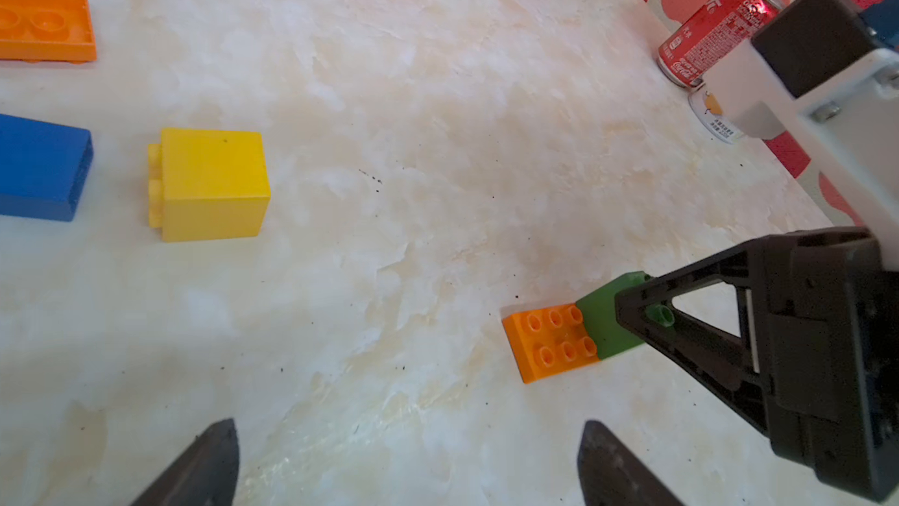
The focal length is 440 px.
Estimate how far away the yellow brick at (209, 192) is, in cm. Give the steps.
Physical size: about 4.2 cm
Opposite edges: (208, 130), (210, 238)
Size in pixels = sqrt((210 - 208)^2 + (238 - 130)^2) = 108 px
Depth = focal length * physical size / size in pixels = 440 * 4.2 / 108 = 17.1 cm
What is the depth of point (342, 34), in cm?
30.4
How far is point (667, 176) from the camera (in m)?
0.41
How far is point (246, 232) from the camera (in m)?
0.19
